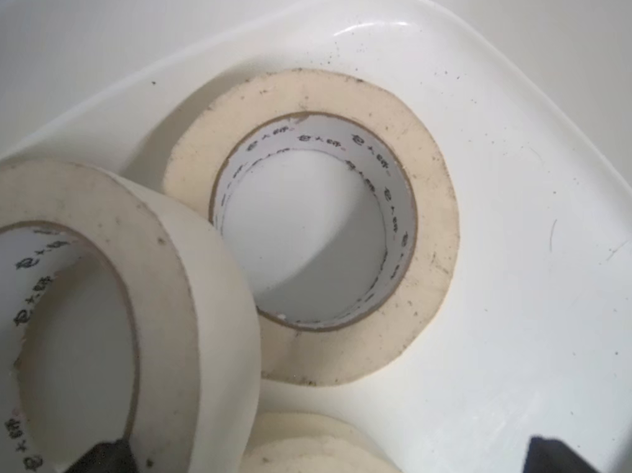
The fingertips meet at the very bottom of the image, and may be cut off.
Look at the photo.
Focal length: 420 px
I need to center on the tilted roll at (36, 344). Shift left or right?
left
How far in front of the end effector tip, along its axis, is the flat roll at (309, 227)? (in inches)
4.4 inches
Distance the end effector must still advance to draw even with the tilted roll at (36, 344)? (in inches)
2.4 inches
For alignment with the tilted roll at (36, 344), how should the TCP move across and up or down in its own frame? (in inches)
left: 4.3 inches, down: 0.9 inches
